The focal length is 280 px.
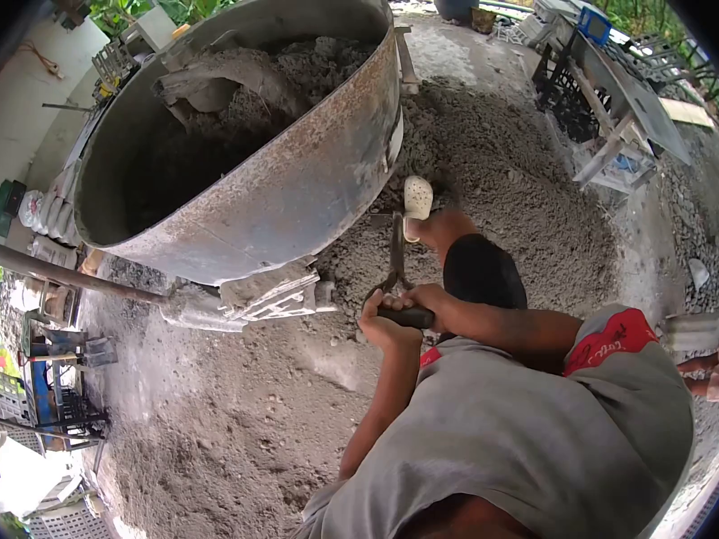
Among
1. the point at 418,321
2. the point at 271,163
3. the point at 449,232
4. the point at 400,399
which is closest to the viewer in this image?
the point at 400,399

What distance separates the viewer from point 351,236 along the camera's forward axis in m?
1.18

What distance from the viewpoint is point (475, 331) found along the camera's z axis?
0.38 meters

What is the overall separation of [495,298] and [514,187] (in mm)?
660

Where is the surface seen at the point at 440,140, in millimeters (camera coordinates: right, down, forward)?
(370, -596, 1130)

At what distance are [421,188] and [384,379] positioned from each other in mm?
759

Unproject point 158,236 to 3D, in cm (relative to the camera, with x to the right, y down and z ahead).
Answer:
(-42.9, -7.8, 47.3)

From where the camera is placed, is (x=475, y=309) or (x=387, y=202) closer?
(x=475, y=309)

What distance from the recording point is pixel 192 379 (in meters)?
1.38

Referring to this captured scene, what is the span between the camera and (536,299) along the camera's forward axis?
1046 millimetres

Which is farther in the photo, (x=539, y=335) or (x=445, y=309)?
(x=445, y=309)

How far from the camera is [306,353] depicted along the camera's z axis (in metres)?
1.33

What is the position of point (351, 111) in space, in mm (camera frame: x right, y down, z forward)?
(-16, -336, 515)

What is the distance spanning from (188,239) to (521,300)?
728mm

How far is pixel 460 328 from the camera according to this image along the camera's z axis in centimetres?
39.6

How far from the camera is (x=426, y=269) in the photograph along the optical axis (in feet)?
3.82

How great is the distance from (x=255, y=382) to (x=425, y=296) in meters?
1.25

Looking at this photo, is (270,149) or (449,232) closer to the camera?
(270,149)

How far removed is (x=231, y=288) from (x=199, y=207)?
48.1cm

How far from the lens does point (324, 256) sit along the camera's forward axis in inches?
49.64

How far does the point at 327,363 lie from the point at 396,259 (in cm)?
85.0

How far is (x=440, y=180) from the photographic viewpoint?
1.13m

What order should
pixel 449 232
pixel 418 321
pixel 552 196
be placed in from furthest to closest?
pixel 552 196, pixel 449 232, pixel 418 321
